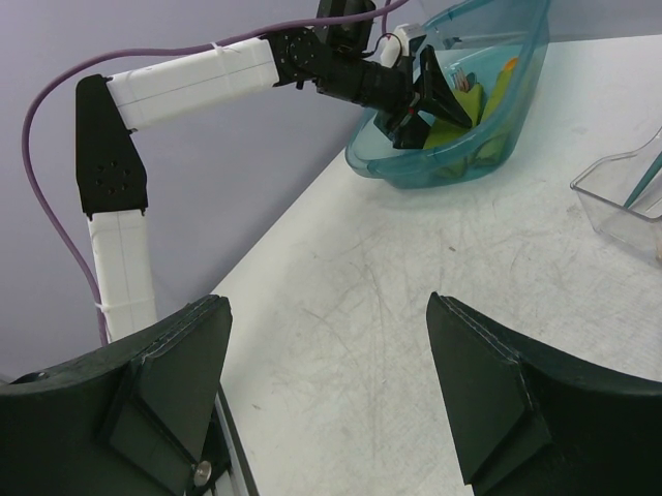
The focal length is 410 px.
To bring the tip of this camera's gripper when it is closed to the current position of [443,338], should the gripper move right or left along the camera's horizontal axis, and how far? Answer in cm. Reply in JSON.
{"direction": "right", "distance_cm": 3.9}

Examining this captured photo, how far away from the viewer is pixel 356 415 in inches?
16.58

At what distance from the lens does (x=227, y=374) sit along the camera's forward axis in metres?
0.600

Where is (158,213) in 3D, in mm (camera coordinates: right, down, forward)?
(-304, -60, 725)

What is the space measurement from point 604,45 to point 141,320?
67.0cm

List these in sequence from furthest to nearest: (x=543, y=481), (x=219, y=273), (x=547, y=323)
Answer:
(x=219, y=273) → (x=547, y=323) → (x=543, y=481)

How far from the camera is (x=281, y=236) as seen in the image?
2.459 feet

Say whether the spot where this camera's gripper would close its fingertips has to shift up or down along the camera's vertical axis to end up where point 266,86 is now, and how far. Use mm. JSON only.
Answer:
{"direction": "up", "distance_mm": 195}

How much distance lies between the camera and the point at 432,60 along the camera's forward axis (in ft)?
1.726

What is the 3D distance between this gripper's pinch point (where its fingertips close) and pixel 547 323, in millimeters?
289

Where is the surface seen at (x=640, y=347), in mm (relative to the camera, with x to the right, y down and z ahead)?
(234, 76, 302)

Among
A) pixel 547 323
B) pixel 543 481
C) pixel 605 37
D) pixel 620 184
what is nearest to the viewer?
pixel 543 481

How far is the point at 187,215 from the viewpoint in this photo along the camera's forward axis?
749mm

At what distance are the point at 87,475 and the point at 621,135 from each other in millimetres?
523

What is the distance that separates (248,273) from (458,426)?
2.143 ft

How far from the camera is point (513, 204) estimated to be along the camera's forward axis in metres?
0.459

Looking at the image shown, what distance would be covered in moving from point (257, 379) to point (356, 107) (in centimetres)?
55.3

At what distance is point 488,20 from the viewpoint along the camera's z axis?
2.168 feet

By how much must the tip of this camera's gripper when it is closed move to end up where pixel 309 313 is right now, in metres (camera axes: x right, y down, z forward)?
(-0.024, 0.074, 0.417)

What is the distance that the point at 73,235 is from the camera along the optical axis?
2.193ft

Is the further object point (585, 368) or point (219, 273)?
point (219, 273)

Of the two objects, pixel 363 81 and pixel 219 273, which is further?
pixel 219 273

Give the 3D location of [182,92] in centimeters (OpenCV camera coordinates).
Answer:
(-15.1, -15.9, 41.7)

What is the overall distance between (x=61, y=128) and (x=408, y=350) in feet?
1.945

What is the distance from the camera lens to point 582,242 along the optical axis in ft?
1.247

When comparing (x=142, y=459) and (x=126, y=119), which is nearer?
(x=142, y=459)

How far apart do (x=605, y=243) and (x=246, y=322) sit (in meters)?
0.493
